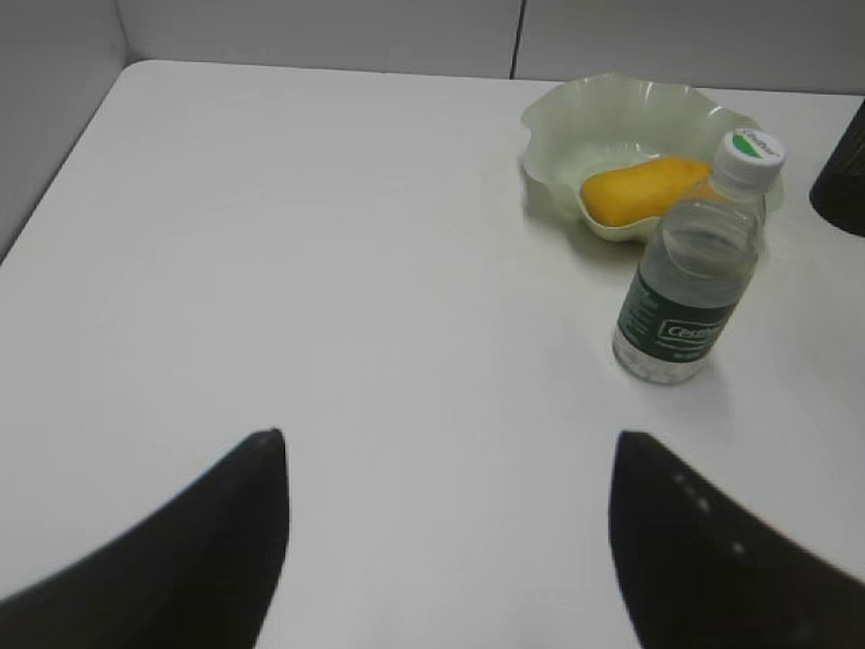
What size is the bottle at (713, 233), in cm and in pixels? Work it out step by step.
True size: about 16.7 cm
Edges: (641, 378), (764, 132)
Size in the image = sqrt((764 - 641)^2 + (378 - 132)^2) = 275 px
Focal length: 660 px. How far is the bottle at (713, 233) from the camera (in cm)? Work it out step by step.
Depth = focal length * true size / size in the image = 660 * 16.7 / 275 = 40.1 cm
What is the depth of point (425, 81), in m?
0.69
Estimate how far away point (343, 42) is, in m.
0.67
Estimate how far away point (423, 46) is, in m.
0.68
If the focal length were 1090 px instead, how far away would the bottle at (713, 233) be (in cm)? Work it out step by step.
Depth = focal length * true size / size in the image = 1090 * 16.7 / 275 = 66.2 cm
